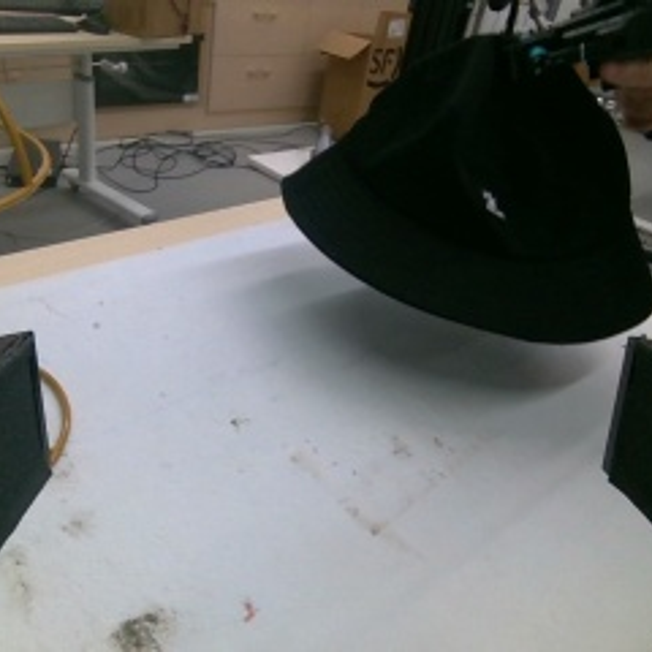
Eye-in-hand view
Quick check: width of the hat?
0.27 m.
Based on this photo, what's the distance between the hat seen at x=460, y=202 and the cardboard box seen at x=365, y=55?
2.76 m.
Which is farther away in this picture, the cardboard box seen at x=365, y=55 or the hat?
The cardboard box.
